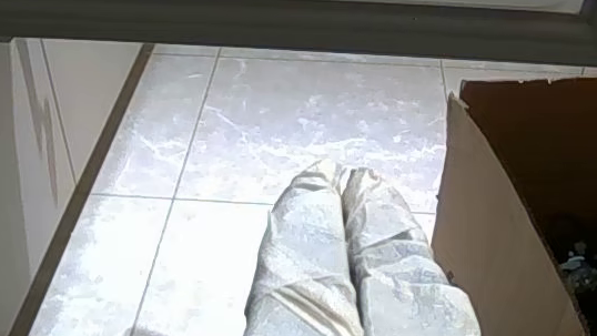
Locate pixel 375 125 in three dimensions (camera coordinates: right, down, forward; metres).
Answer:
(0.184, -0.101, 1.815)

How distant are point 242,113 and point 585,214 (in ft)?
2.944

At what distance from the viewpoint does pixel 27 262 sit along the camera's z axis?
4.066 ft

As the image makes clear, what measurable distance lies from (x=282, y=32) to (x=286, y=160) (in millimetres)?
1323

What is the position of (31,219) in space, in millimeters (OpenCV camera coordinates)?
(-471, 90, 1262)

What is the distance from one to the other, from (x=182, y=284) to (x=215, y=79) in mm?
803

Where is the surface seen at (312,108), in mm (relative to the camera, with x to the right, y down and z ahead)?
(30, -151, 1892)

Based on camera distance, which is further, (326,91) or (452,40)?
(326,91)

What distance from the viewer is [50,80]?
52.73 inches

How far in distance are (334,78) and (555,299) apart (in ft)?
4.231

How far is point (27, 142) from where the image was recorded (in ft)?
4.043

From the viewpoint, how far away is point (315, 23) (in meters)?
0.358

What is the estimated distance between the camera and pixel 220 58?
6.952ft

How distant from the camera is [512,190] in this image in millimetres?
893

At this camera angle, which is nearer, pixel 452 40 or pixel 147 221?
pixel 452 40

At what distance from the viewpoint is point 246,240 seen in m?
1.463

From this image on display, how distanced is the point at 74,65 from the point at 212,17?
120.6 cm

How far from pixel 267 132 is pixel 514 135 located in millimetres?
748

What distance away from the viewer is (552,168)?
1213 millimetres

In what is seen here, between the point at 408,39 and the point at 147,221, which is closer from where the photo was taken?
the point at 408,39

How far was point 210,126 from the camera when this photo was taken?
5.950 ft
